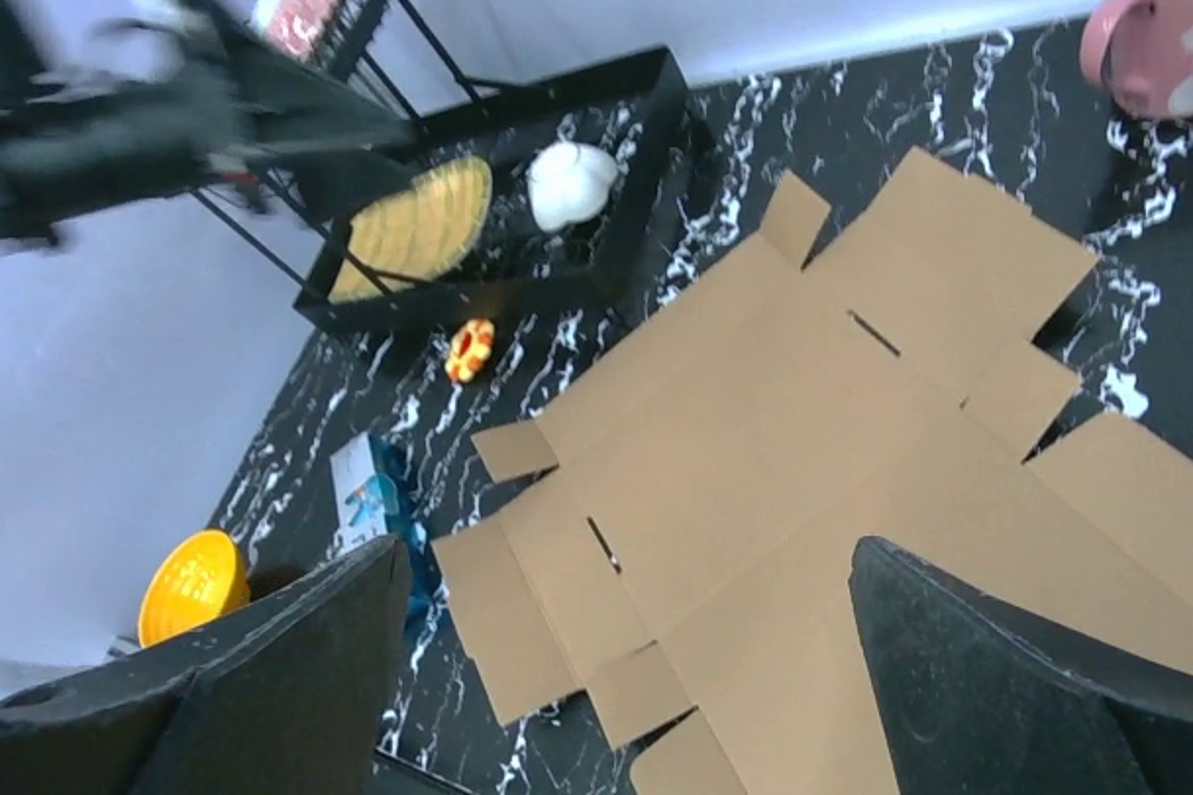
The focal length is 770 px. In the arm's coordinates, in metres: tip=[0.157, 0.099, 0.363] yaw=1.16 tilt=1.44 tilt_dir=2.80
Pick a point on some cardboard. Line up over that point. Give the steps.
Cardboard: pixel (795, 411)
Where the gripper would land: (934, 788)
Gap right in the picture ≈ -0.046 m
Gap up in the picture ≈ 0.259 m
Picture right, in the arm's axes = (cos(yaw), sin(yaw)) = (cos(1.16), sin(1.16)) = (0.399, 0.917)
Picture up, in the arm's axes = (-sin(yaw), cos(yaw)) = (-0.917, 0.399)
Move = gap right · picture right + gap up · picture up = -0.046 · (0.399, 0.917) + 0.259 · (-0.917, 0.399) = (-0.256, 0.061) m
Goal = tip + move = (0.157, 0.099) + (-0.256, 0.061) = (-0.099, 0.160) m
Length of the move = √((-0.256)² + 0.061²) = 0.263 m
Lined up before moving (within 0.02 m)? 0.263 ≥ 0.02, so no
